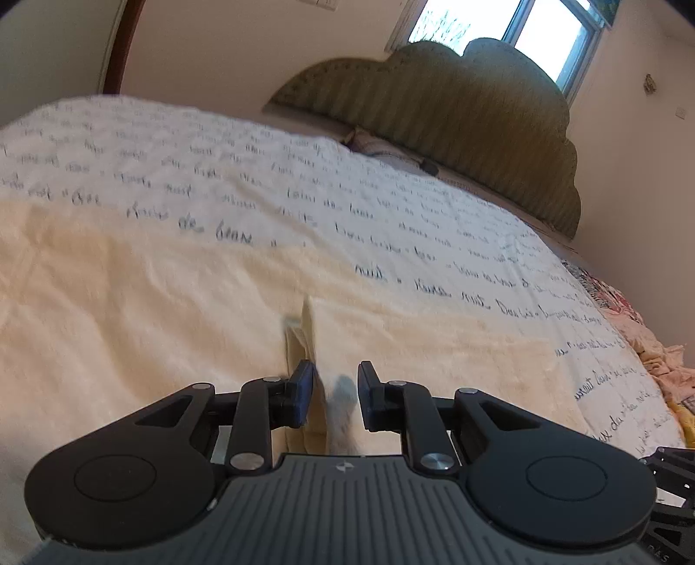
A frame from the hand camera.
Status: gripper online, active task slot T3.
**For my depth test, please say which of the surface at 556,326 and the surface at 412,142 is the farther object.**
the surface at 412,142

**How far into the scene is the surface at 577,164, counting from the camera (metres)?**
1.59 m

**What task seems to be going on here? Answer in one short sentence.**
The robot seems to be folding a cream garment.

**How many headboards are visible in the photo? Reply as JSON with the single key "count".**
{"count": 1}

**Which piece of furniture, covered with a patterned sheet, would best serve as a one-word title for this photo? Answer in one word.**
Bed

**Between the pants @ 152,304 and the surface at 388,137, how much farther out is the latter (metres)?**
1.23 m

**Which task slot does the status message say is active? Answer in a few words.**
Task slot T3

**Find the depth of the green padded headboard @ 456,113. Report lengths in metres.**
1.34 m

